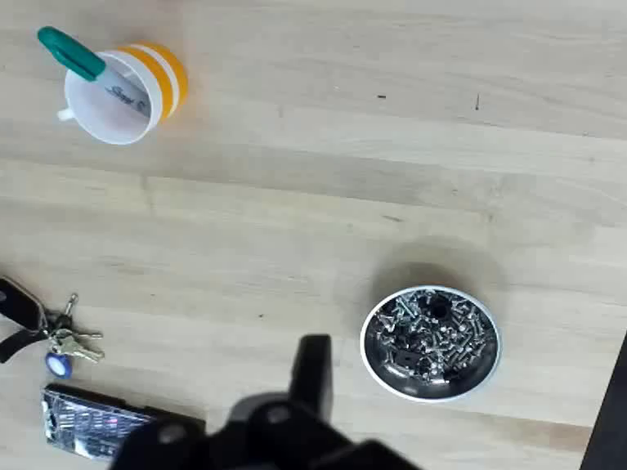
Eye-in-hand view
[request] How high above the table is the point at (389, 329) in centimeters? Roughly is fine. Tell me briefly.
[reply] It's 3 cm up.
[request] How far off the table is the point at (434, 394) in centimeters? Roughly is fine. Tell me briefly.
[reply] It's 3 cm up.
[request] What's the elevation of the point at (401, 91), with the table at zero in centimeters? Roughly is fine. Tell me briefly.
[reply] Its height is 0 cm.
